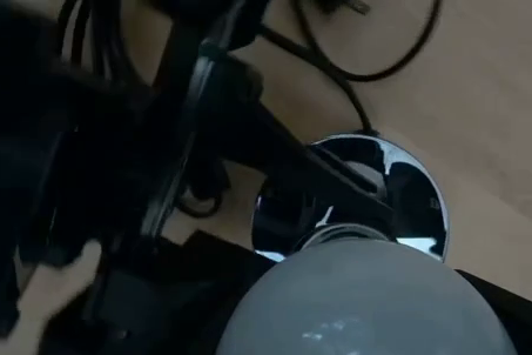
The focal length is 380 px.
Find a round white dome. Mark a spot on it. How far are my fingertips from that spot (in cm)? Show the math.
Where the fingertips would meet: pixel (350, 279), depth ≈ 10.9 cm
Round white dome: pixel (364, 340), depth ≈ 6.4 cm
Forward = object depth - fingertip depth = 6.4 - 10.9 = -4.5 cm
Right of the fingertips ≈ -0.2 cm
Down from the fingertips ≈ 0.3 cm
Distance = √(forward² + right² + down²) = √((-4.5)² + (-0.2)² + 0.3²) = 4.5 cm
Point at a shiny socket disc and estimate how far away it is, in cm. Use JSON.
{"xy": [422, 216], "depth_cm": 19.0}
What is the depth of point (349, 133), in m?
0.191
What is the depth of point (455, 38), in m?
0.196
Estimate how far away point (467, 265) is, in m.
0.222
